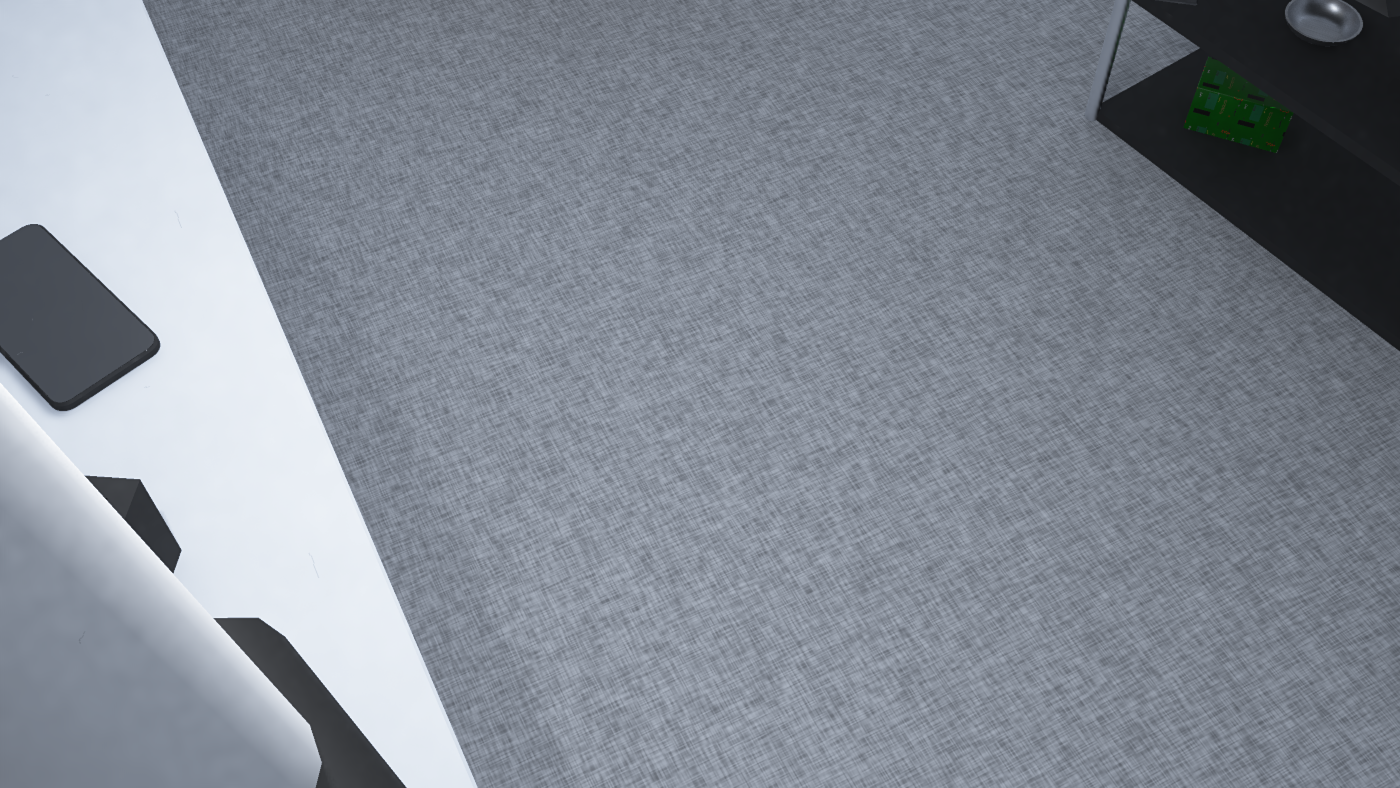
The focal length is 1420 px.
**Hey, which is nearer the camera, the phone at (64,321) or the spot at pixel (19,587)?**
spot at pixel (19,587)

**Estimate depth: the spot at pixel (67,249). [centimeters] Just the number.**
97.1

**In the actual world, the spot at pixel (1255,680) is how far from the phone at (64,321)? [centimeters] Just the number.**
115.9

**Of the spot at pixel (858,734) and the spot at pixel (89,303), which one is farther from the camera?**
spot at pixel (858,734)

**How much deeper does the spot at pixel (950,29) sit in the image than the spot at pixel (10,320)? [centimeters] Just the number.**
113.8

